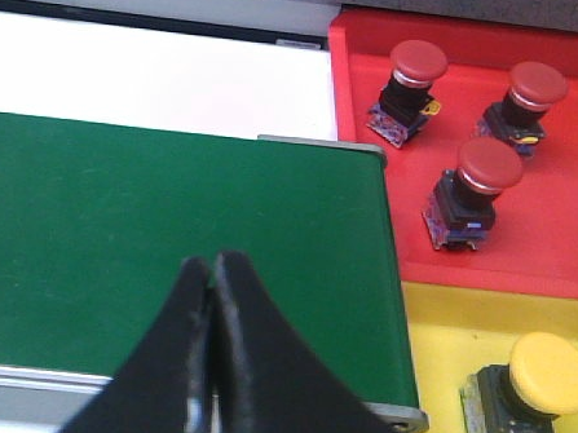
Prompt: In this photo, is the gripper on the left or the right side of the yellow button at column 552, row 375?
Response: left

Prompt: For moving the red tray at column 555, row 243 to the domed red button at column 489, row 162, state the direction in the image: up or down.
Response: up

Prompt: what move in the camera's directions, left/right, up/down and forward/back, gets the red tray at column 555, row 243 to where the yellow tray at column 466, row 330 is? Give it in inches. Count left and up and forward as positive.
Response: (3.1, -1.7, -1.8)

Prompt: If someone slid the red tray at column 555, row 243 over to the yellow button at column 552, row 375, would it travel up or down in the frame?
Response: down

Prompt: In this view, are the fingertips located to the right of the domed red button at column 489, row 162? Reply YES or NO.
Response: NO

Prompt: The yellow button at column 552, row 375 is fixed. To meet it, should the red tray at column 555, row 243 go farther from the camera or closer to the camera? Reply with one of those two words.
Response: closer

